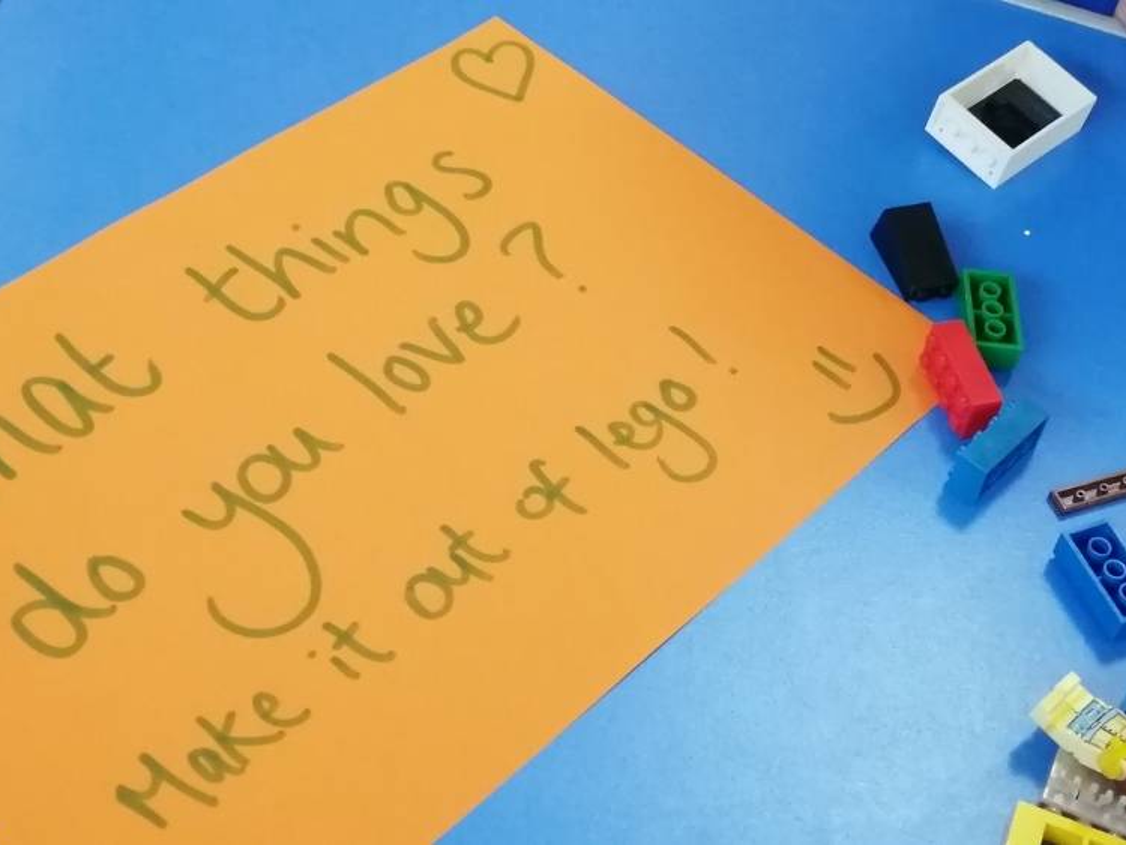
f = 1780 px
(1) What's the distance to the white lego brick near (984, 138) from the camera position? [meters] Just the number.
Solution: 0.523
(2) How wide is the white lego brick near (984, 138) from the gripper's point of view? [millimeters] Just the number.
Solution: 32
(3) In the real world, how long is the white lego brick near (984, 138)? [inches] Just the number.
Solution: 1.8
